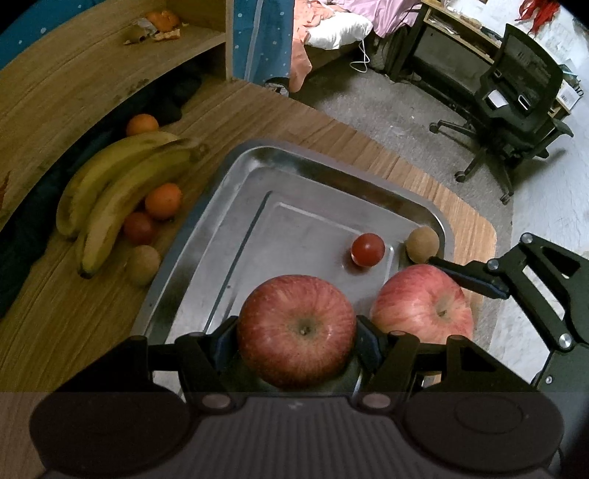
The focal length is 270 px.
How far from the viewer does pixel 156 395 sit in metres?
0.057

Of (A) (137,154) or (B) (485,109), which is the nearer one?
(A) (137,154)

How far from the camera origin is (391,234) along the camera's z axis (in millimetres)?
217

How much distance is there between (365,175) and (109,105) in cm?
23.0

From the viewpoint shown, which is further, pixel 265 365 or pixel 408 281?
pixel 408 281

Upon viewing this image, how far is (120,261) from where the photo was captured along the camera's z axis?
179mm

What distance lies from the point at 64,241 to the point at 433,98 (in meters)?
2.253

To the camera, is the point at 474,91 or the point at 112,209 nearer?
the point at 112,209

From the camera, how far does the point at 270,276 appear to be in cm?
19.3

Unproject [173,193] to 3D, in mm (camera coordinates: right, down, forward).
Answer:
(-90, -45, 182)

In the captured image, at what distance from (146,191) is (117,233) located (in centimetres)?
3.8

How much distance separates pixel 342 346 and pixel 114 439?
0.336 feet

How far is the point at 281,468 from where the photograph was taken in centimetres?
3.8

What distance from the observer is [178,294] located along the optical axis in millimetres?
174

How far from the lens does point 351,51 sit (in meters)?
1.403

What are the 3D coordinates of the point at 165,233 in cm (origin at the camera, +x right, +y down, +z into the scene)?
(-9.9, -1.7, 19.0)

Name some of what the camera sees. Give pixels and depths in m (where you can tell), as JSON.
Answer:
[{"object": "cherry tomato", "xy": [367, 250], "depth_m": 0.190}, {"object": "bananas", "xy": [110, 195], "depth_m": 0.165}, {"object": "metal tray", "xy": [206, 214], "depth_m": 0.191}, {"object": "tabletop", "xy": [55, 313]}]

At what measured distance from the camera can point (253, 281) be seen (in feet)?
0.622
